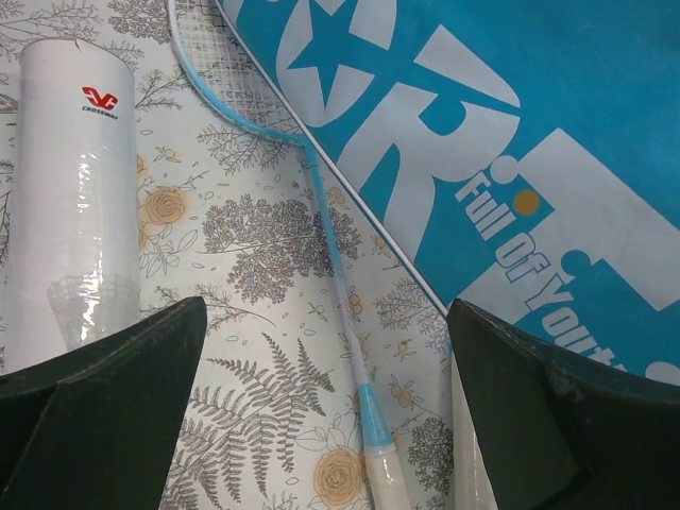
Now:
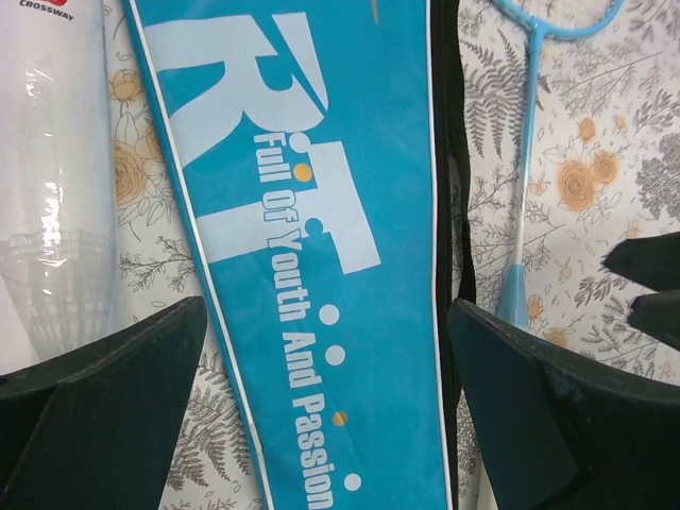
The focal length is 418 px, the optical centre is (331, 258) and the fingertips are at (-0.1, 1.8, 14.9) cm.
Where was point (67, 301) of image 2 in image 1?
[103, 330]
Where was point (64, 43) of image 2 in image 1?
[109, 135]
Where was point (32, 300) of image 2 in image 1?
[75, 328]
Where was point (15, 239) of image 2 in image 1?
[65, 280]
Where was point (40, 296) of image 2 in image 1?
[83, 326]
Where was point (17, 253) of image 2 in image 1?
[67, 291]
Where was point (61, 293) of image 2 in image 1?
[99, 324]
